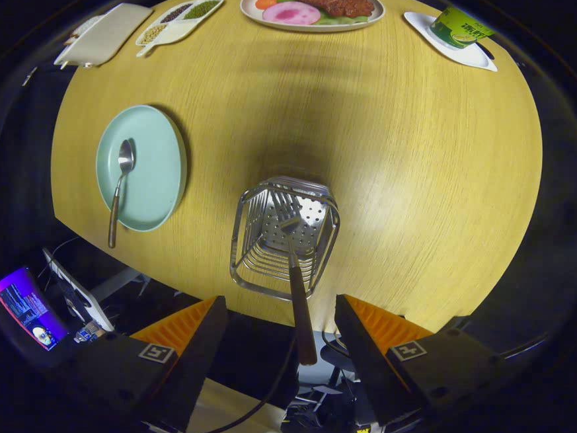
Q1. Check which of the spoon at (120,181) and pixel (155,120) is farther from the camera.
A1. spoon at (120,181)

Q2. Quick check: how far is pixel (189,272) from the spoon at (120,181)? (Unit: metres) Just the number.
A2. 0.206

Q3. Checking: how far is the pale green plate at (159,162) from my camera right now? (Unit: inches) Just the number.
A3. 10.0

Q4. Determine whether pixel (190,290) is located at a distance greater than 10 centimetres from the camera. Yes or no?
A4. yes

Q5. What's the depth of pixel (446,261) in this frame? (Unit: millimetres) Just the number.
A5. 234

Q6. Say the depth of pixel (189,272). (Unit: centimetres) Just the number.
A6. 31.6

